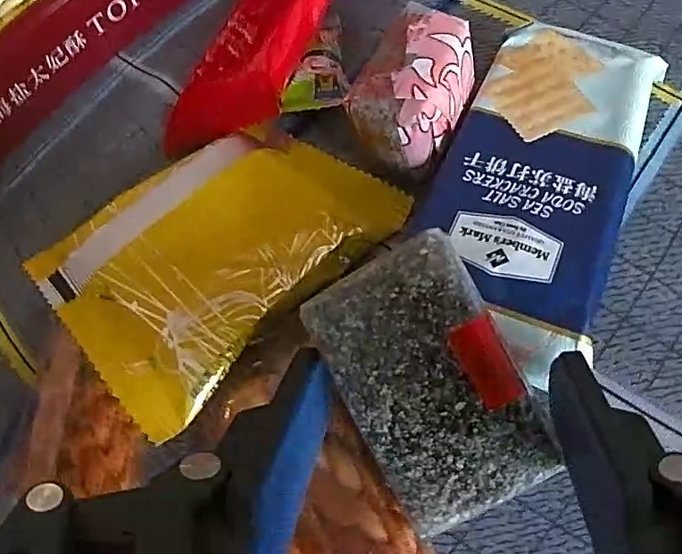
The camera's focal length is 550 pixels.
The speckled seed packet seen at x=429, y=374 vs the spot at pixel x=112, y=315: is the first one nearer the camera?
Yes
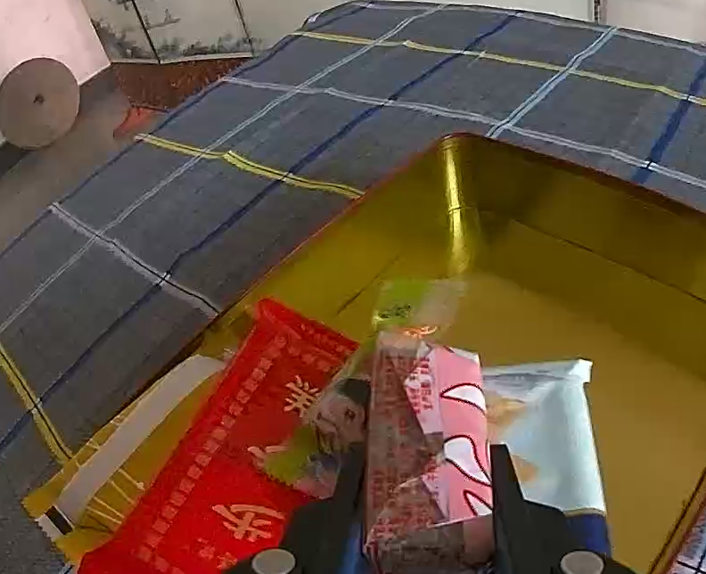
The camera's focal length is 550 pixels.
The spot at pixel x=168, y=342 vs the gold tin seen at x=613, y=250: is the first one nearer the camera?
No
